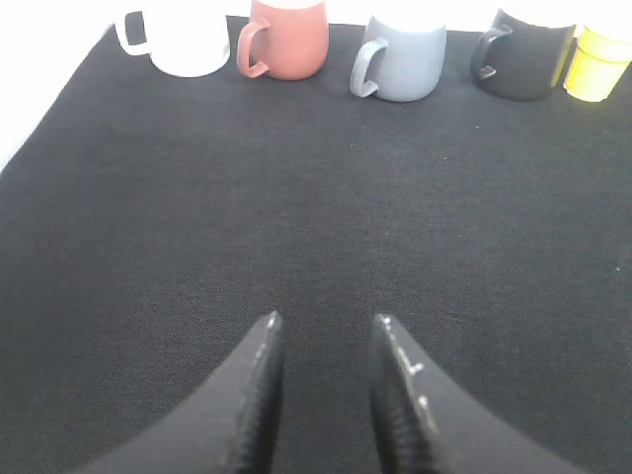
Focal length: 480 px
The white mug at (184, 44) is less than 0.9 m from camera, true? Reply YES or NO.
YES
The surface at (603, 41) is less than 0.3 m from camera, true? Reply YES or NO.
NO
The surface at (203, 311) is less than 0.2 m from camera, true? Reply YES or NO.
NO
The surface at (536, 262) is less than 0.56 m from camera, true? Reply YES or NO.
YES
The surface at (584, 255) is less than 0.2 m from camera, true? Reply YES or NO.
NO
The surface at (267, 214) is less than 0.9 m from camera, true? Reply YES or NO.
YES
